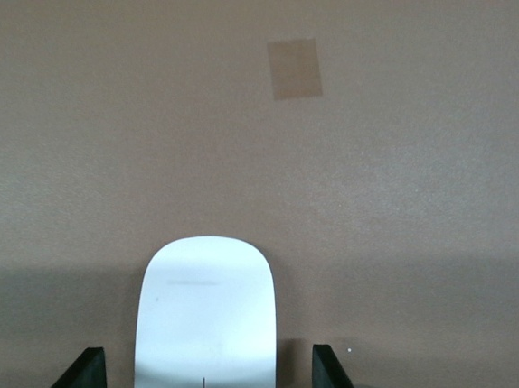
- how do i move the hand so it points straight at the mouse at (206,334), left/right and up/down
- 0mm to the left, 17mm up
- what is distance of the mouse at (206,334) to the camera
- 145mm
